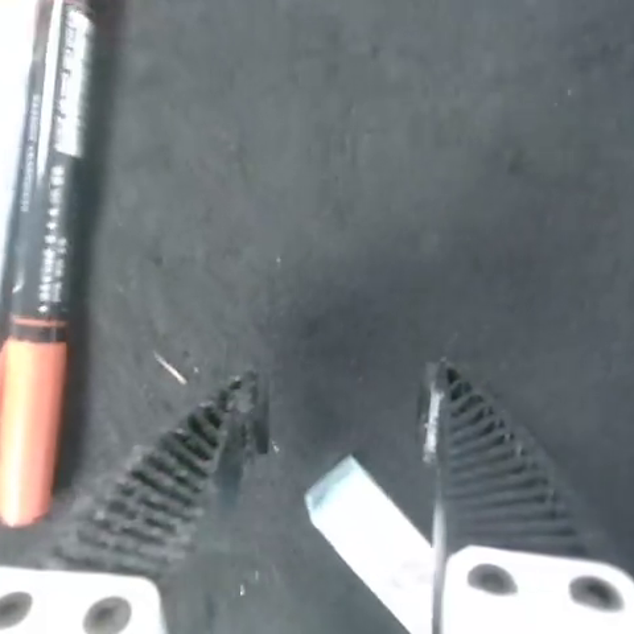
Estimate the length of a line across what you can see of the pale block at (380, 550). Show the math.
Real span ≈ 1.8 cm
Edge pixels: (355, 573), (411, 524)
Span in the image = √((411 − 355)² + (573 − 524)²) = 74 px
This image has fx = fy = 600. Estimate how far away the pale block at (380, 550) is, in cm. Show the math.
Depth = focal length × real span / span in the image = 600 × 1.8 / 74 = 14.6 cm
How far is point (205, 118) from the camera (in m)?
0.138
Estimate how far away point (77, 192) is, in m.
0.134
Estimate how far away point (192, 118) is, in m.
0.138
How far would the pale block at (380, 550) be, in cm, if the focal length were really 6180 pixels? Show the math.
Depth = focal length × real span / span in the image = 6180 × 1.8 / 74 = 150.3 cm
